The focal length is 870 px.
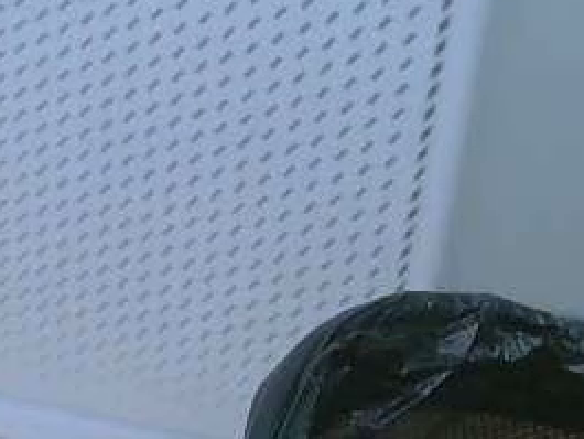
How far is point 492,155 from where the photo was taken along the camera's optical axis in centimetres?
110.7

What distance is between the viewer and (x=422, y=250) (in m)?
0.618

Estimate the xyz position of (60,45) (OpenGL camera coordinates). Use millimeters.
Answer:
(-166, 124, -623)

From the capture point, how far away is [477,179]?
111.7 cm

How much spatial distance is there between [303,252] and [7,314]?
0.830 ft

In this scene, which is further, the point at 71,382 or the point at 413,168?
the point at 71,382

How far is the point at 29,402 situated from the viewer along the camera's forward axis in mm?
706

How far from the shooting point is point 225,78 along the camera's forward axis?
60.7 cm

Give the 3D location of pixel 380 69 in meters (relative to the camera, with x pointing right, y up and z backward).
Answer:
(0.056, 0.096, -0.588)

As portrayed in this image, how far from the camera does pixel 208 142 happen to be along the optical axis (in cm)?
62.1

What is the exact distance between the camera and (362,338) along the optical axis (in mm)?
248

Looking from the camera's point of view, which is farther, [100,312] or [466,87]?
[100,312]

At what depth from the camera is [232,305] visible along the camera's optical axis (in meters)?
0.649

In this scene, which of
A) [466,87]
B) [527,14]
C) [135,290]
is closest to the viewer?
[466,87]

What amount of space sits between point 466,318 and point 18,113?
47.1 cm

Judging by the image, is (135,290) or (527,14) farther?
(527,14)

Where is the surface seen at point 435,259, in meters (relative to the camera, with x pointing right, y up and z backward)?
(0.100, -0.029, -0.629)

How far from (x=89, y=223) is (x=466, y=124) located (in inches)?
11.09

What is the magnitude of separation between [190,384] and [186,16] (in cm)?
27.6

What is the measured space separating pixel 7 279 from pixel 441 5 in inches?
15.11

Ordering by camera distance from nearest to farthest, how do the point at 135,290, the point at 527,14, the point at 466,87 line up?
the point at 466,87, the point at 135,290, the point at 527,14

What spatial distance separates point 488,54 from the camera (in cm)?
107.3

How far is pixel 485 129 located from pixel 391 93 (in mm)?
535
